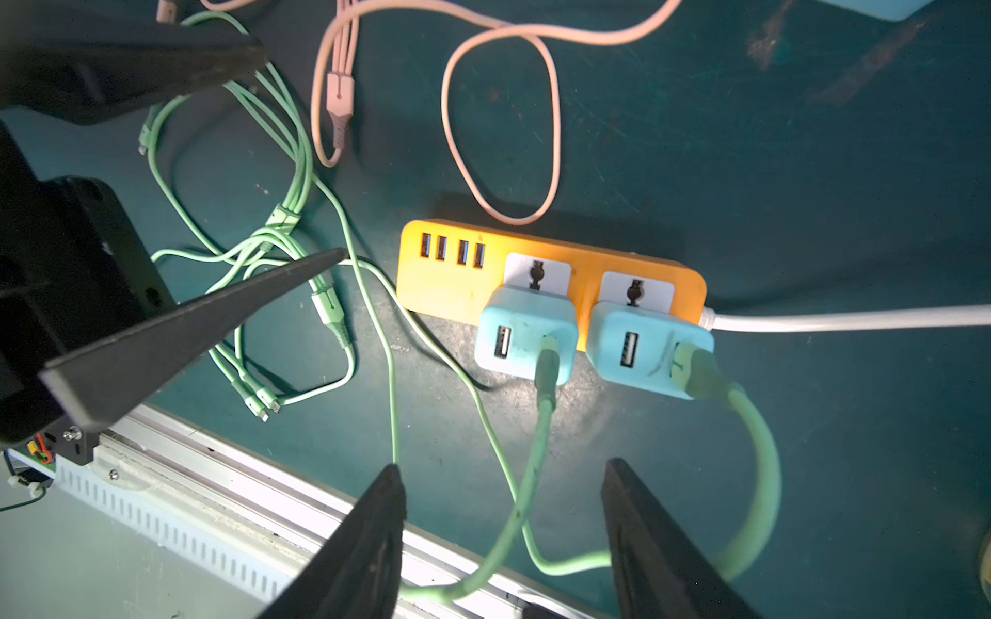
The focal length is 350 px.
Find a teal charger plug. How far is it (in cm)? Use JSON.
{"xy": [524, 316], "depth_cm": 14.2}
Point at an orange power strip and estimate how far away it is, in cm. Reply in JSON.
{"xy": [452, 256], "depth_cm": 18.3}
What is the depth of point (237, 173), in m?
0.251
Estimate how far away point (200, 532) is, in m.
0.314
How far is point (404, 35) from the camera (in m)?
0.210
